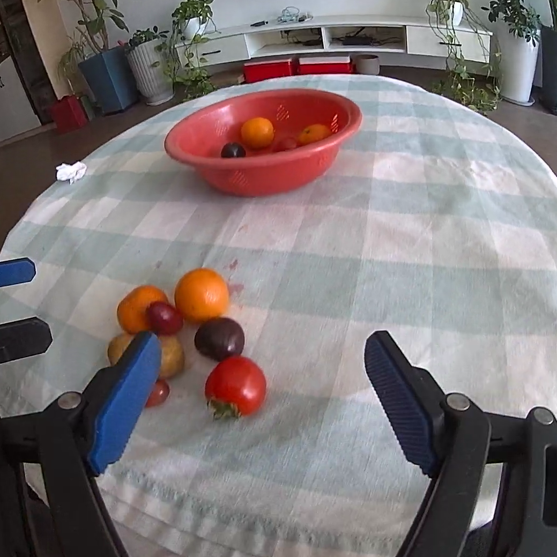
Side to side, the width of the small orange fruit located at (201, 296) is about 0.035 m.
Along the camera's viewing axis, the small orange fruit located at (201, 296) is 0.197 m out.
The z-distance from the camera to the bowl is 0.345 m.
